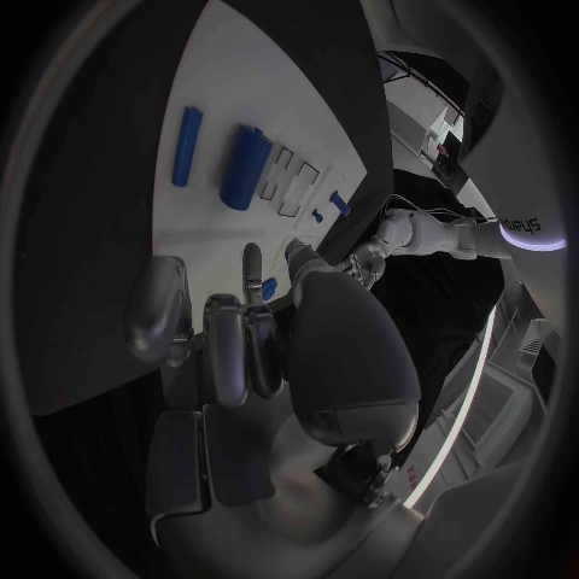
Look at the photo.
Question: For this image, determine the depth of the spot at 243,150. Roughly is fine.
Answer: Around 12 cm

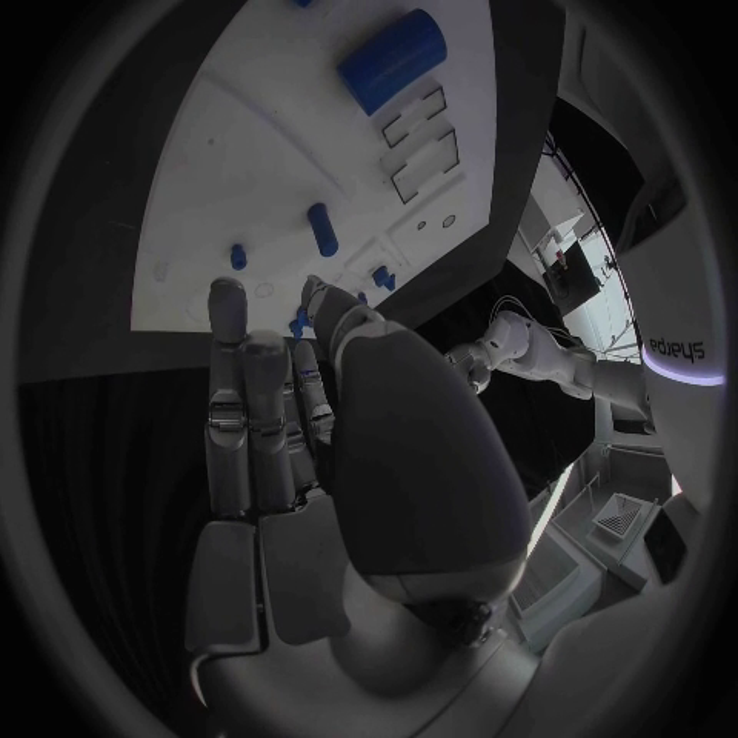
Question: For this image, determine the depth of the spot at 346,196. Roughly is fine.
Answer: Around 16 cm

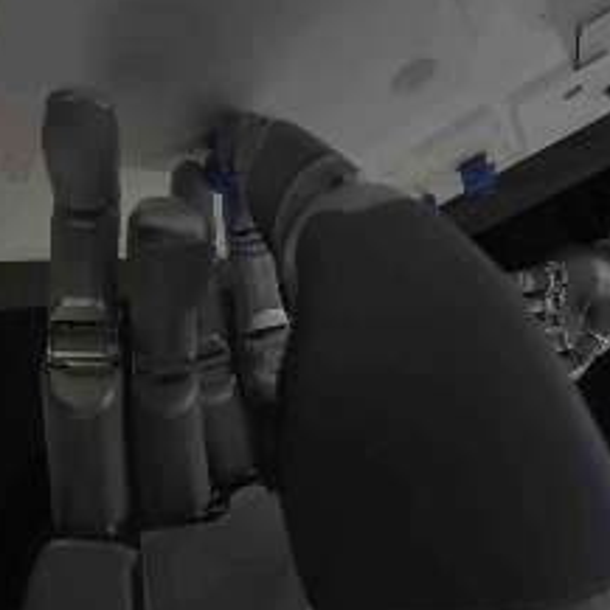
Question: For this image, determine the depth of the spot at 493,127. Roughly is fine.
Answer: Around 21 cm

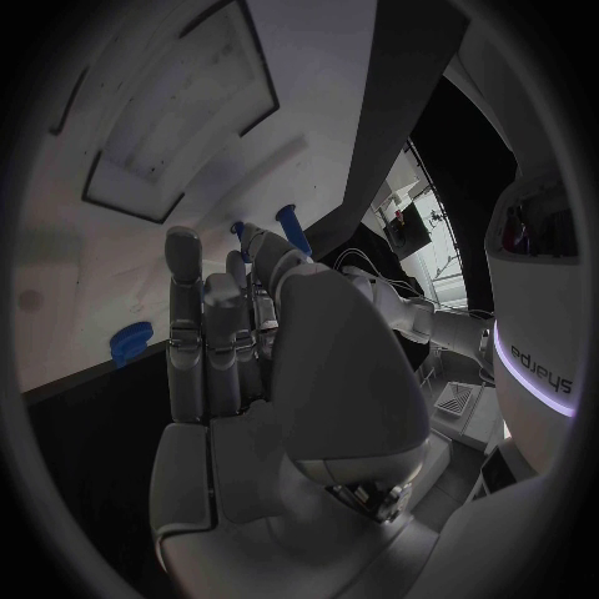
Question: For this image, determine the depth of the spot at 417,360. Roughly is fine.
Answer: Around 145 cm

